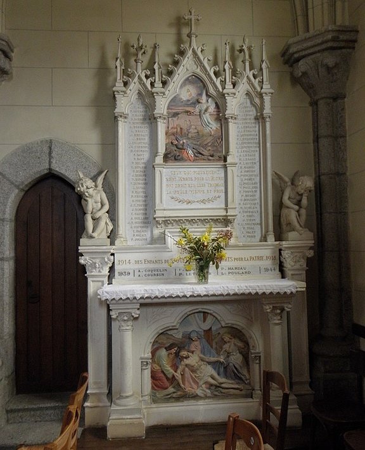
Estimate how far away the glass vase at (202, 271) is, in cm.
351.4
